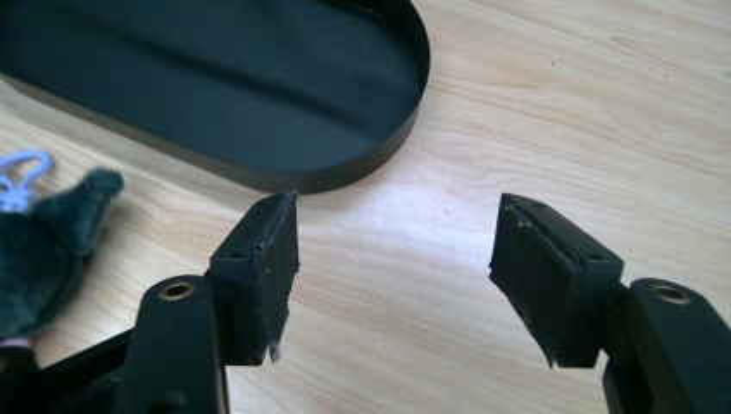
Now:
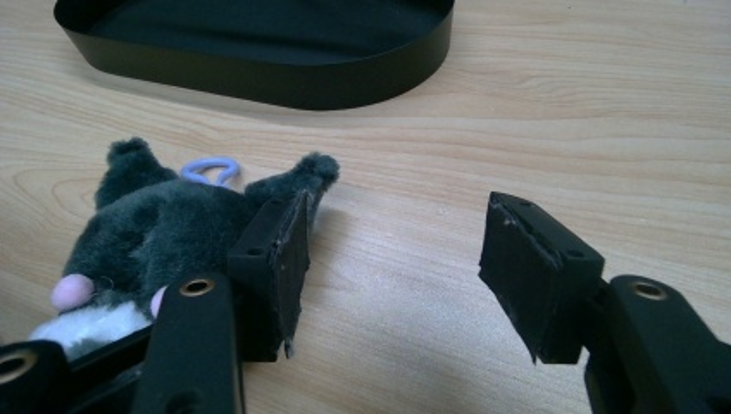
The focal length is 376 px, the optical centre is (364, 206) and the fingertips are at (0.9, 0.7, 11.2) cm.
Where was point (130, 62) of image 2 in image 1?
[58, 104]
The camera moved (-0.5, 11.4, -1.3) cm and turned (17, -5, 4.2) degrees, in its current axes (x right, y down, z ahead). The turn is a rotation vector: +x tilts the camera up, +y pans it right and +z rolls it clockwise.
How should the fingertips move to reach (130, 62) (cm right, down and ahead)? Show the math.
In image 1: (58, 104)
Lens distortion: small
Corrected for the turn = (58, 104) rotated by (-17, 5, -4.2) degrees = (114, 240)
Disparity in y = 240 - 62 = 178 px
Pixels from centre = 240 - 206 = 34 px
Depth = (focal length * move down - pixels from centre * move ahead) / disparity = (376 * 11.4 - 34 * (-1.3)) / 178 = (4286.4 - (-44.2)) / 178 = 4330.6 / 178 = 24.3 cm
Right of the camera ~ -15.3 cm
Down from the camera ~ -9.4 cm
From the fingertips = (right, down, depth) - fingertips = (-15.3, -9.4, 24.3) - (0.9, 0.7, 11.2) = (-16.2, -10.1, 13.1) cm
Between the fingers? no
